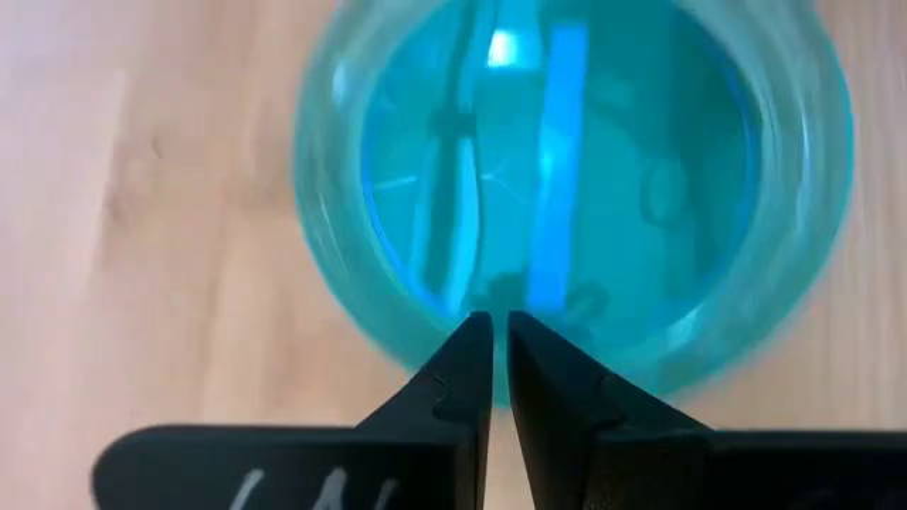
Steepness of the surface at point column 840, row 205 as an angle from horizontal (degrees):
0
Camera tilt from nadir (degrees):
10
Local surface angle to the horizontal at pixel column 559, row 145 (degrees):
1
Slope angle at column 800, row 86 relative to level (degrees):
5
